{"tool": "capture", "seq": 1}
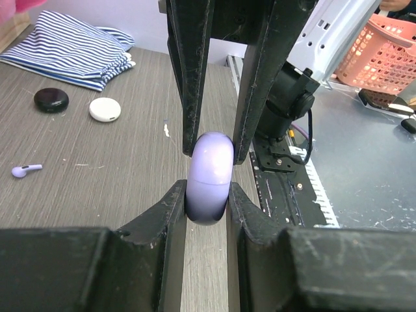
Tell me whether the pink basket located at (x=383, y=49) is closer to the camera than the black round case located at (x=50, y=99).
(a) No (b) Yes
a

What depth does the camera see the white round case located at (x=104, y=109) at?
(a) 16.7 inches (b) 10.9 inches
a

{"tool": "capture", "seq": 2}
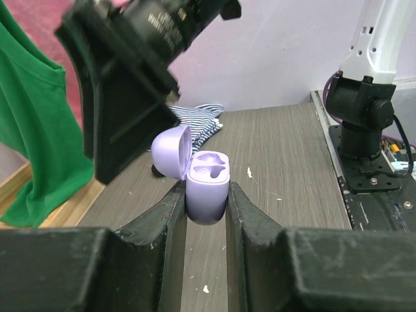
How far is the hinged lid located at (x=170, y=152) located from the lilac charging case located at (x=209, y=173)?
0.9 inches

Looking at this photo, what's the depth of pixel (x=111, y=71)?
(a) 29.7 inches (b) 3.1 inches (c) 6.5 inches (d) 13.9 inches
c

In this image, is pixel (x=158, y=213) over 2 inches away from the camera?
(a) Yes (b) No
a

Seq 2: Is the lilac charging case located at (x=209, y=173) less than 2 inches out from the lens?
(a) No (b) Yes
a

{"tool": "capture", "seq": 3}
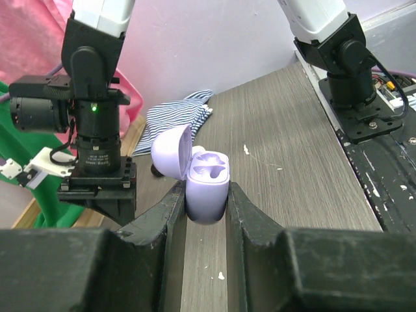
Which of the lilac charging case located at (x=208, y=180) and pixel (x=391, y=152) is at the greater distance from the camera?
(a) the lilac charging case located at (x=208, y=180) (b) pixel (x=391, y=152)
b

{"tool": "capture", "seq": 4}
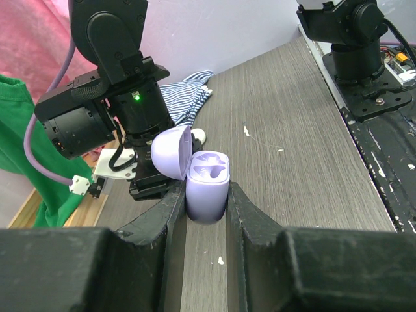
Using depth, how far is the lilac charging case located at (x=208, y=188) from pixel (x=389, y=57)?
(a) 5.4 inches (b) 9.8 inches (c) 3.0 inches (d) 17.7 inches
d

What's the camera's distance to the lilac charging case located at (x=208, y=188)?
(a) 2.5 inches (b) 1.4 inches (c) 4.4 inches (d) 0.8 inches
c

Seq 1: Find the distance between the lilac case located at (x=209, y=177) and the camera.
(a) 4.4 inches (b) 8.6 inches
a

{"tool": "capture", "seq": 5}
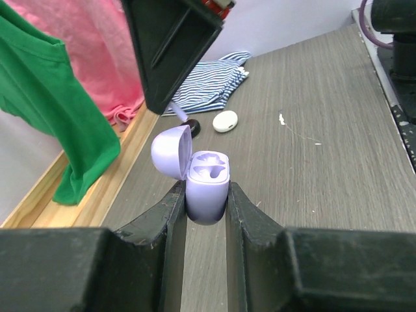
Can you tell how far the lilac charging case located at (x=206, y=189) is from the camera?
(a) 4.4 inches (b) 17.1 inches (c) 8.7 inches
a

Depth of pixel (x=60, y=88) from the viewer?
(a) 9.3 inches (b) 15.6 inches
b

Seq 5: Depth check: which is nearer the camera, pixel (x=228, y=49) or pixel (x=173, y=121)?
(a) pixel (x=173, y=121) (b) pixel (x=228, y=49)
a

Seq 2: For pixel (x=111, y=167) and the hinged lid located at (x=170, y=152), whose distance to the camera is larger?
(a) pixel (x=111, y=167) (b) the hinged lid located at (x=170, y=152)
a

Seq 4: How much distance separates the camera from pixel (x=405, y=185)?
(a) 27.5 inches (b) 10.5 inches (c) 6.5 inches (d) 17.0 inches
b

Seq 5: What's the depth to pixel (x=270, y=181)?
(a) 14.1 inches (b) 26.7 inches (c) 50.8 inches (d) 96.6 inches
a

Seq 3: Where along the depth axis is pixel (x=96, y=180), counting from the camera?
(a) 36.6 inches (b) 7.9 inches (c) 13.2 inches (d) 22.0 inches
c

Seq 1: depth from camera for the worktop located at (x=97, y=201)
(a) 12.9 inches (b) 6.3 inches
a

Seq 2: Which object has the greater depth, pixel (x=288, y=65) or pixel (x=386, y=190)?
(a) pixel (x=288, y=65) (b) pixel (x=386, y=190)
a

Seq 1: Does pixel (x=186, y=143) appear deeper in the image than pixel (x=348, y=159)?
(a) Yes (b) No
b

